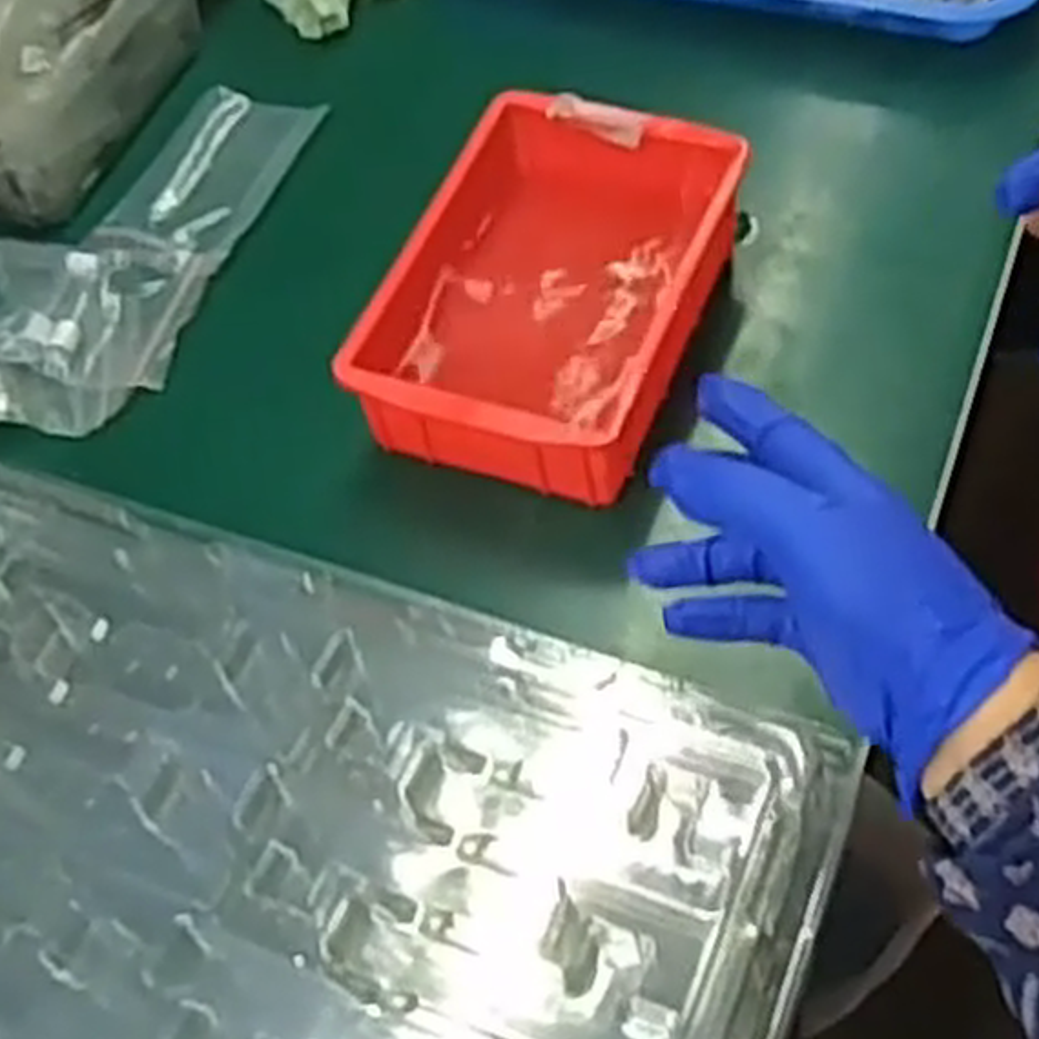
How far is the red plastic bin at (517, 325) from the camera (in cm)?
69.6
